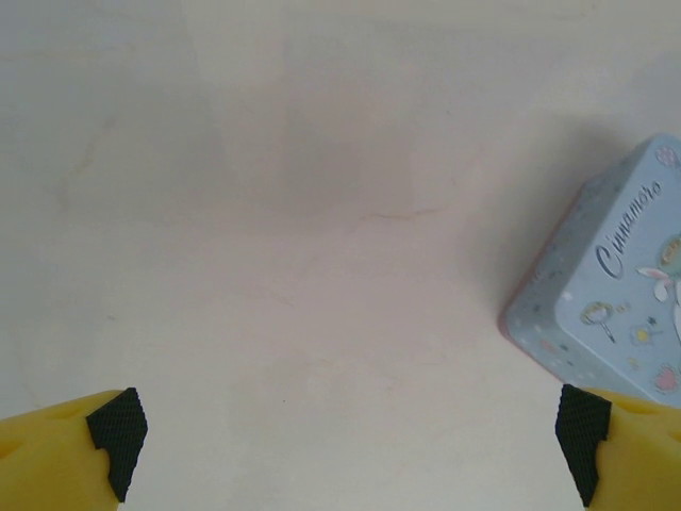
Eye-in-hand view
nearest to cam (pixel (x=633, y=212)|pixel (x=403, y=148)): pixel (x=633, y=212)
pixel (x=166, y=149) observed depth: 12.8 in
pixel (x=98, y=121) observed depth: 12.8 in
